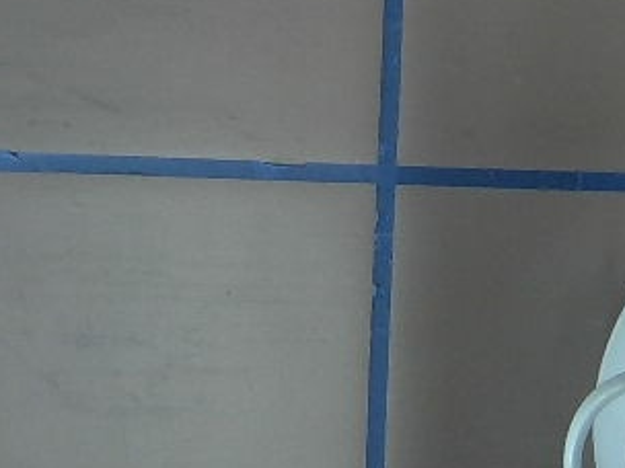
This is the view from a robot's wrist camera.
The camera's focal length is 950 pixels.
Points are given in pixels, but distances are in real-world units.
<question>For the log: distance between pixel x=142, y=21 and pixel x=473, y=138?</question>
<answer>17.6 centimeters</answer>
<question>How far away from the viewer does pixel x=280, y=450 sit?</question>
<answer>50.6 centimeters</answer>
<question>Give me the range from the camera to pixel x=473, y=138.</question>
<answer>47.3 centimeters</answer>
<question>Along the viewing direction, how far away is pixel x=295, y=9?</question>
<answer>47.0 centimeters</answer>
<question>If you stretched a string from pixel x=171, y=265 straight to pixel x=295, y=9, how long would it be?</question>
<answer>14.5 centimeters</answer>
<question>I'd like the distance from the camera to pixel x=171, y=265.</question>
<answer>49.5 centimeters</answer>
